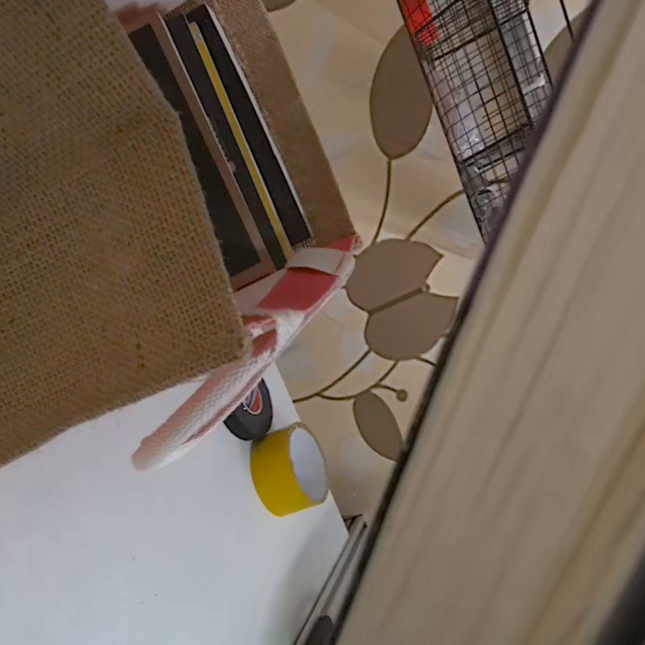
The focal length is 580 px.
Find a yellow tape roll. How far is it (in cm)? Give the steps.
Position in the image: (286, 460)
Endpoints: (274, 432), (303, 509)
Span in pixels = sqrt((303 - 274)^2 + (509 - 432)^2) = 82 px
Actual span: about 8.3 cm
Depth = focal length * actual span / span in pixels = 580 * 8.3 / 82 = 58.7 cm
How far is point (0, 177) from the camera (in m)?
0.209
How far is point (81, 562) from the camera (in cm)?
39.6
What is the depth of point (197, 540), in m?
0.510
